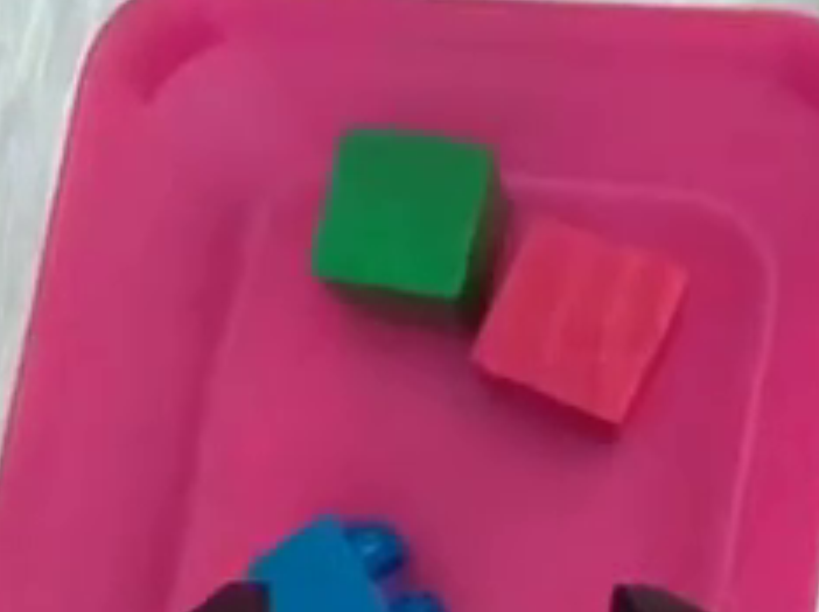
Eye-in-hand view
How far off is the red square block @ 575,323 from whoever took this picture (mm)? 207 millimeters
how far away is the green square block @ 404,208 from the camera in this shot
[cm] 21.3 centimeters
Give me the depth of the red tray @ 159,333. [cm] 23.3 centimeters
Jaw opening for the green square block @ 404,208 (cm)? 3.2 centimeters
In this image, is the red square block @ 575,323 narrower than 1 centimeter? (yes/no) No
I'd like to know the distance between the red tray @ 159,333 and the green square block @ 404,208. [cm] 5.7 centimeters
